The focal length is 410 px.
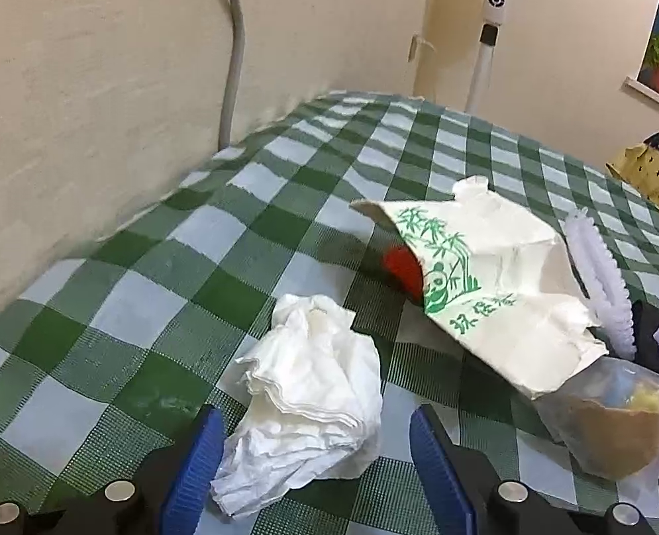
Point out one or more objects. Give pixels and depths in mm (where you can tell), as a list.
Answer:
- cream wall (20, 43): 116 mm
- clear plastic bag (615, 414)
- crumpled white paper bag (489, 289): 159 mm
- green checked tablecloth (118, 301): 146 mm
- crumpled white tissue (310, 400): 117 mm

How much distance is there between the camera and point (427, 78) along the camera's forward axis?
1.34 m

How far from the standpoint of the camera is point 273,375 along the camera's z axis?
0.12m

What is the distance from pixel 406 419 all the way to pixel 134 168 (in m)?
0.21

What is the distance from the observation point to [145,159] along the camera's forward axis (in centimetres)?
23.5

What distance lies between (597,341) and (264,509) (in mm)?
136

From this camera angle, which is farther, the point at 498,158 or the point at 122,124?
the point at 498,158

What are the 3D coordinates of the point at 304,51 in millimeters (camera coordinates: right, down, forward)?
(-26, -236, 401)

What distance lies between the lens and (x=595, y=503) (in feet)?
0.39

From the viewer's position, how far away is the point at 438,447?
0.09 metres

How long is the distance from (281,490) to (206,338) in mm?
64

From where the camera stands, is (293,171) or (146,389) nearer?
(146,389)

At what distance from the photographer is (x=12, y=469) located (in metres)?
0.09

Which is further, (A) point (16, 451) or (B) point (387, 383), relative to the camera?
(B) point (387, 383)

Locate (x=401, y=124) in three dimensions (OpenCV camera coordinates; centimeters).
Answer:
(7.6, -15.3, 41.1)

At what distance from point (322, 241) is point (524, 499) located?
0.16 m

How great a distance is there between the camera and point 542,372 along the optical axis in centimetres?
12.0

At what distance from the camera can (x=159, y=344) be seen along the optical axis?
0.14 meters
